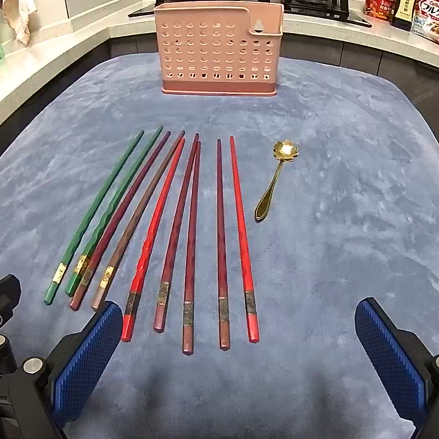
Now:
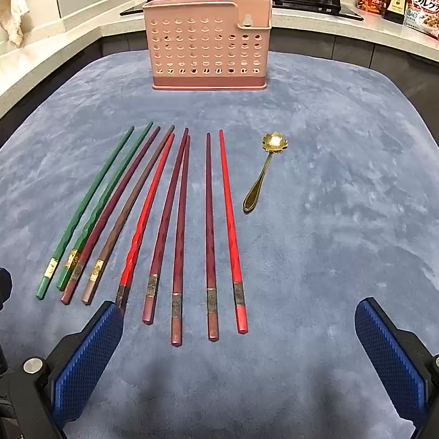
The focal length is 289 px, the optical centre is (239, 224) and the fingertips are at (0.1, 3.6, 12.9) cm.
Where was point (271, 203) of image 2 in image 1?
[283, 211]
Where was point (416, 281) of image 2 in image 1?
[423, 291]
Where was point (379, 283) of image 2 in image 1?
[388, 293]
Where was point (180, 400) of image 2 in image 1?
[191, 407]
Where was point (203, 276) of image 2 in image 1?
[214, 284]
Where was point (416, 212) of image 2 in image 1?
[424, 222]
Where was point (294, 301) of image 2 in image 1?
[306, 310]
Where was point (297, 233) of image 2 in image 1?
[308, 242]
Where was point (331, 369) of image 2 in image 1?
[341, 377]
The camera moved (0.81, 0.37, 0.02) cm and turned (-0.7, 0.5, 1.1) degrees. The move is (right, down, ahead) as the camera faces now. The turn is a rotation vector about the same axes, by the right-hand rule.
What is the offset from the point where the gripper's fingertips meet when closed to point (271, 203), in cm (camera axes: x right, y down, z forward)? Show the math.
Same point in image 1: (283, 211)
Lens distortion: small
With the camera's turn undone = (283, 211) rotated by (0.7, -0.5, -1.1) degrees = (280, 207)
Shift in x = 280 - 271 = 9 px, too small to triangulate
Depth ≈ 27.1 cm
Right of the camera = (x - centre x) × depth / focal length = (271 - 239) × 27.1 / 289 = 3.0 cm
Down from the camera = (y - centre y) × depth / focal length = (203 - 224) × 27.1 / 289 = -2.0 cm
Offset = (right, down, depth) - fingertips = (3.0, -2.0, 27.1) - (0.1, 3.6, 12.9) = (2.9, -5.6, 14.2) cm
Between the fingers? no
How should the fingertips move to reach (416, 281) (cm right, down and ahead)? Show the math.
Same point in image 1: (423, 291)
Lens distortion: too large to triangulate
Depth ≈ 22.1 cm
Right of the camera ≈ 15.9 cm
Down from the camera ≈ 5.2 cm
Offset = (right, down, depth) - fingertips = (15.9, 5.2, 22.1) - (0.1, 3.6, 12.9) = (15.8, 1.6, 9.2) cm
Between the fingers? no
